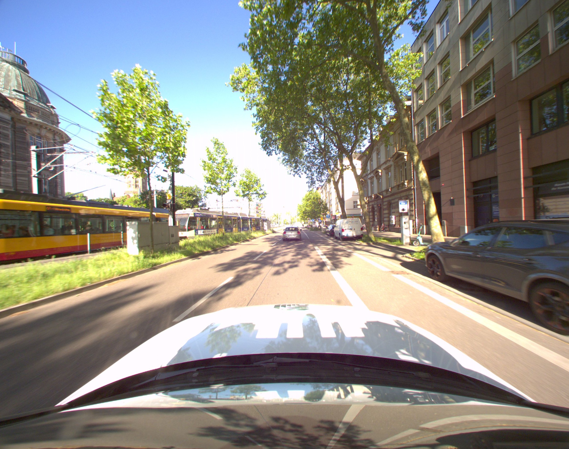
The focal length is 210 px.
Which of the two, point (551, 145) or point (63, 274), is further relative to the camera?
point (551, 145)

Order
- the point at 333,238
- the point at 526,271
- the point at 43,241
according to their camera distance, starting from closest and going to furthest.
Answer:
the point at 526,271
the point at 43,241
the point at 333,238

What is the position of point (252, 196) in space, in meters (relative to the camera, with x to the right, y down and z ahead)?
(-4.79, -3.54, 28.46)

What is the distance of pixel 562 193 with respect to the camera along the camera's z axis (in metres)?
9.91

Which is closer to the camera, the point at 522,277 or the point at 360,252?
the point at 522,277

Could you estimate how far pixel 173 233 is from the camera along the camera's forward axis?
13426mm

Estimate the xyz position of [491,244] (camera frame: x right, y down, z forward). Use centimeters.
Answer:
(382, 39, 400)

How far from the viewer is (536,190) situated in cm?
1099

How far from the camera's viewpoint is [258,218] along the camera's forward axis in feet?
133

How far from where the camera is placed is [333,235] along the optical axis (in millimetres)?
25211

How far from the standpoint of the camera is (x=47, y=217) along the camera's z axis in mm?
13357

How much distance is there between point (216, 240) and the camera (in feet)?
49.4

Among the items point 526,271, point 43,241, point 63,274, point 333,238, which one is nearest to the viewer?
point 526,271

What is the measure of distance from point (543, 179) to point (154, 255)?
19.2 metres

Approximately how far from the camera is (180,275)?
6.59m

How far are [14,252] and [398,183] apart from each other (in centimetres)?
2968

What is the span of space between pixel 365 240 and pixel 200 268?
39.7ft

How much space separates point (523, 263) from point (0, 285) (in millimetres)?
10506

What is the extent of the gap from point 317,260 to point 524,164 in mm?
12255

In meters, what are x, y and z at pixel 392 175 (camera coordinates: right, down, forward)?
(13.10, -5.97, 26.79)

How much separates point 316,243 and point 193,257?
922cm

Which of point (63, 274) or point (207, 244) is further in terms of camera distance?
point (207, 244)

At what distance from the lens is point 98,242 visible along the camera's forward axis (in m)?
14.2
